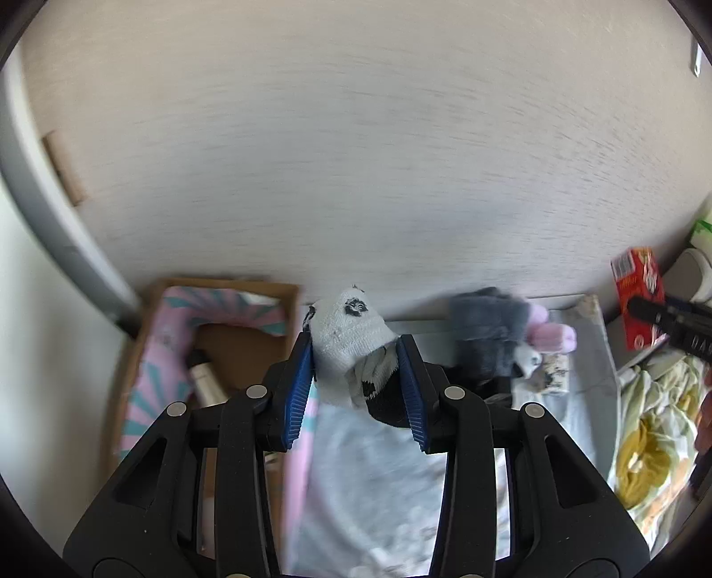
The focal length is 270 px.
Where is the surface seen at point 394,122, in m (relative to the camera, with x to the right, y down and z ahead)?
(0.028, -0.112, 0.163)

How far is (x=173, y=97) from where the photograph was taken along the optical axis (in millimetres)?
129

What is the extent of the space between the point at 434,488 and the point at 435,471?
0.02 m

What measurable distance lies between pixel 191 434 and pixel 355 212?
20.2 cm

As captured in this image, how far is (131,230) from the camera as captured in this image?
0.22 meters

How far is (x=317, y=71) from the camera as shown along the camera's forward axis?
0.434ft

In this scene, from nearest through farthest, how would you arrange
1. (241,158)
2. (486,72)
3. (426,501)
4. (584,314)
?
(486,72), (241,158), (426,501), (584,314)

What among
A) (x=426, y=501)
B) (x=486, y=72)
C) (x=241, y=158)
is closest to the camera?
(x=486, y=72)

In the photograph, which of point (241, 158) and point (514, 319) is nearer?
point (241, 158)

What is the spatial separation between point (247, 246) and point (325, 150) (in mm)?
125

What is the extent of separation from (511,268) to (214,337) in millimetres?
388

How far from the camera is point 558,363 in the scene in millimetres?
308

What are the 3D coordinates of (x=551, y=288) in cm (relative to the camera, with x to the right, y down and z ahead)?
(29.5, 0.5, 33.3)

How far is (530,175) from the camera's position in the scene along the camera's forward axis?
0.19m

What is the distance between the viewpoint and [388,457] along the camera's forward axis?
272 millimetres

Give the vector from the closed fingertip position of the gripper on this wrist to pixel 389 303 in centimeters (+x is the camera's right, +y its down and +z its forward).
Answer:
(4.3, -1.4, 20.0)

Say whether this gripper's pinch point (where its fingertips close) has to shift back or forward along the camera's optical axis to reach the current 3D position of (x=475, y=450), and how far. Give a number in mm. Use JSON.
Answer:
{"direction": "back", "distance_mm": 76}

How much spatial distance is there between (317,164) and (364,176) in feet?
0.12

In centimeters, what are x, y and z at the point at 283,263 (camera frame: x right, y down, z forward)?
(-7.2, -2.3, 27.3)

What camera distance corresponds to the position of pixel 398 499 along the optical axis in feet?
0.78

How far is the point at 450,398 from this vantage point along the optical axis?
76 mm

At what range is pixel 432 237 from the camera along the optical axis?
0.25 metres

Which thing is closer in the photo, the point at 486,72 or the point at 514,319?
the point at 486,72

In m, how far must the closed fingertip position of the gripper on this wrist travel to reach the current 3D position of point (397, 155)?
0.14

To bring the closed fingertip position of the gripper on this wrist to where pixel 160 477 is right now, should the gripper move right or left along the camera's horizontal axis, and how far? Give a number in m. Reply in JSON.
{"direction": "left", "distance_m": 0.048}

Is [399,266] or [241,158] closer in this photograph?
[241,158]

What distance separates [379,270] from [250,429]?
0.762ft
